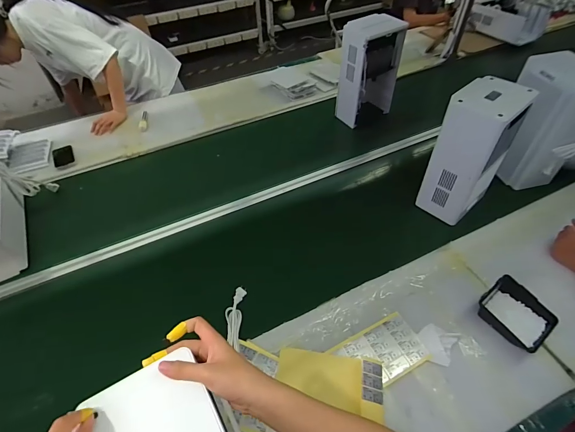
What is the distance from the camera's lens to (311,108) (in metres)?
1.463

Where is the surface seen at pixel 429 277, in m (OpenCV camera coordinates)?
(0.369, 0.159, 0.850)

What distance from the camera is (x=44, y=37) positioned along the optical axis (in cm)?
122.4

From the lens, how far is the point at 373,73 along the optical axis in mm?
1248

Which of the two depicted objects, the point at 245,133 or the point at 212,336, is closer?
the point at 212,336

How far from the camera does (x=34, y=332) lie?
82.6cm

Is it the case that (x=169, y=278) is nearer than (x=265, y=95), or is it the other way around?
(x=169, y=278)

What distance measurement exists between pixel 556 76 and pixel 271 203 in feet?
2.887

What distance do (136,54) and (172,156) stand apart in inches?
18.25

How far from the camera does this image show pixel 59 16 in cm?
123.6

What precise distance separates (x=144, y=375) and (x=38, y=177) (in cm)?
108.7

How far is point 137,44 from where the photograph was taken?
1440 mm

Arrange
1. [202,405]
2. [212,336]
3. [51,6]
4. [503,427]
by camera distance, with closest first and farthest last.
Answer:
1. [202,405]
2. [212,336]
3. [503,427]
4. [51,6]

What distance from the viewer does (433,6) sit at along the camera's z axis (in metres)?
2.101

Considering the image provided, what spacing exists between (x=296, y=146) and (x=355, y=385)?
3.472ft

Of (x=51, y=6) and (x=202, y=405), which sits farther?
(x=51, y=6)

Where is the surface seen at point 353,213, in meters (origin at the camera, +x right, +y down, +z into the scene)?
(0.219, -0.009, 1.092)

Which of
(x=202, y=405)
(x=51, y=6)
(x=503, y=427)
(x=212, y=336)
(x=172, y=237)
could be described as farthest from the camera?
(x=51, y=6)

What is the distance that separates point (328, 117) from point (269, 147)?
0.307 metres

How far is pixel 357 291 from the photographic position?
2.681 ft

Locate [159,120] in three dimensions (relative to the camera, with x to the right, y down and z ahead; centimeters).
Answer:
(-53.8, -39.9, 137.3)

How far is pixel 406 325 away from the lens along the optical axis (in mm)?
757

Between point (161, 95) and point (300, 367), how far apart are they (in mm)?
1443
